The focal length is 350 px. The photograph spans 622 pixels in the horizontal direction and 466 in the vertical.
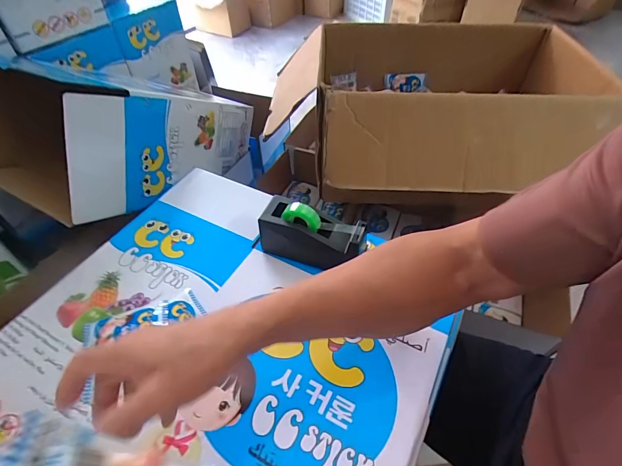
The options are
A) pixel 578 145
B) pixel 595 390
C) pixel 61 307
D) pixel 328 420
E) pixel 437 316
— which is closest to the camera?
pixel 595 390

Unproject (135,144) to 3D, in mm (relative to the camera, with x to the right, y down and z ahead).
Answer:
(-317, -161, 630)

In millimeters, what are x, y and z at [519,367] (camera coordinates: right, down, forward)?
(284, 184, 474)

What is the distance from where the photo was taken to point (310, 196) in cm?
97.0

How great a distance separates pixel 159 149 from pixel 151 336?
497 millimetres

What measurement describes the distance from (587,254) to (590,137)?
0.480 metres

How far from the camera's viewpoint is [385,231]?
87.6cm

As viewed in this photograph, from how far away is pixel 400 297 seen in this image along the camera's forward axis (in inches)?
12.39

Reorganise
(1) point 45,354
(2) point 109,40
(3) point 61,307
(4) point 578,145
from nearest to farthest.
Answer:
(1) point 45,354 < (3) point 61,307 < (4) point 578,145 < (2) point 109,40

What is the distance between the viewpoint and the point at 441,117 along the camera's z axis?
0.521 metres

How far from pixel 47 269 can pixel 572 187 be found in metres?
0.986

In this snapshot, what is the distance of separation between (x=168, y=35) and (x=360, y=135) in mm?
758

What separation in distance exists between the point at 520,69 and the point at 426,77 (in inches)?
8.73

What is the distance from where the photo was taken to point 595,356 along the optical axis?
24.4cm

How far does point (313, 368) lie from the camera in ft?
1.335

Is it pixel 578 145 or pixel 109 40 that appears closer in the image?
pixel 578 145

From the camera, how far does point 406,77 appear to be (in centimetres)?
87.8

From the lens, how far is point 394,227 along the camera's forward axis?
0.898 meters

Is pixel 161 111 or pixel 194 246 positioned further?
pixel 161 111

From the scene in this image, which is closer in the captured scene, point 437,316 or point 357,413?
point 437,316

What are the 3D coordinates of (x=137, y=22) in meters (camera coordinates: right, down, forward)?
(-0.463, -0.562, 0.927)

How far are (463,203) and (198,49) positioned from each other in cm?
94.1

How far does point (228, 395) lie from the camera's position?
0.390 meters
